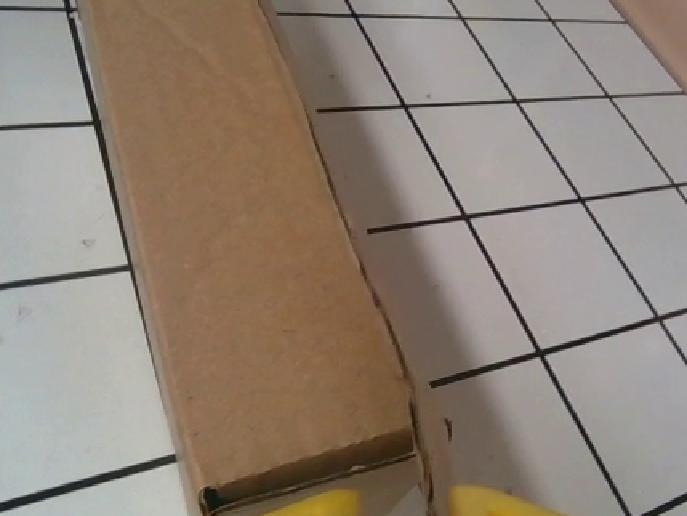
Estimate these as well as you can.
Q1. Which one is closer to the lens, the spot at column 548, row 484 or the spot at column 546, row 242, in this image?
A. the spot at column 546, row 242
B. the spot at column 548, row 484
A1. B

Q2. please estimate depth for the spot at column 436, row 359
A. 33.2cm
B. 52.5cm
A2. A

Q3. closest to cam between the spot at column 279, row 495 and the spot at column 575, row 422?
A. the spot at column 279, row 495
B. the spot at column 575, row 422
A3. A

